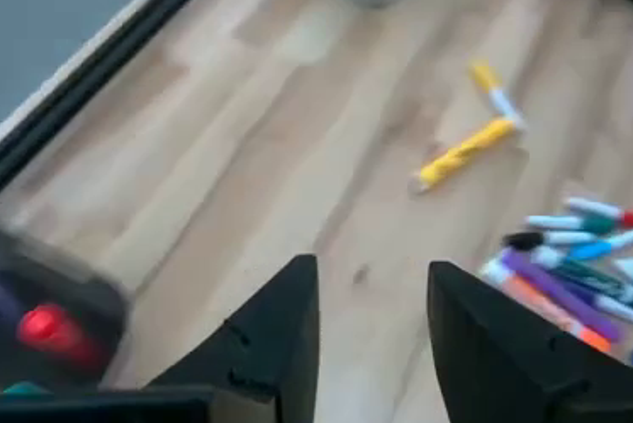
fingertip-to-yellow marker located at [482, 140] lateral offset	13 centimetres right
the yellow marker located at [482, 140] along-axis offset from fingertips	40 centimetres
